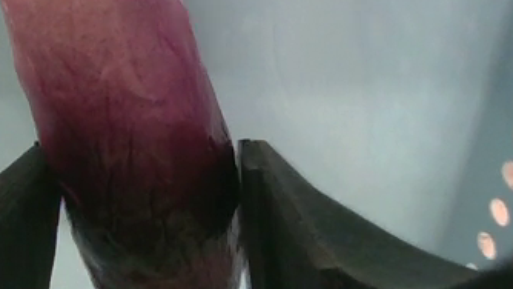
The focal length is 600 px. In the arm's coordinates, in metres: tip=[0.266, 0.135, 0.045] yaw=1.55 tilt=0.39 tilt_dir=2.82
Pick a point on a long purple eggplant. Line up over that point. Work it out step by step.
Long purple eggplant: pixel (106, 57)
Going straight down, the gripper lands at: (157, 155)
Error right in the picture ≈ -0.010 m
Error up in the picture ≈ 0.040 m
Picture right, in the arm's axes = (cos(yaw), sin(yaw)) = (cos(1.55), sin(1.55)) = (0.021, 1.000)
Picture up, in the arm's axes = (-sin(yaw), cos(yaw)) = (-1.000, 0.021)
Move = error right · picture right + error up · picture up = -0.010 · (0.021, 1.000) + 0.040 · (-1.000, 0.021) = (-0.040, -0.009) m
New position = tip + move = (0.266, 0.135) + (-0.040, -0.009) = (0.226, 0.126) m
Distance to move = √((-0.040)² + (-0.009)²) = 0.041 m
Lined up already (within 0.02 m)? 0.041 ≥ 0.02, so no
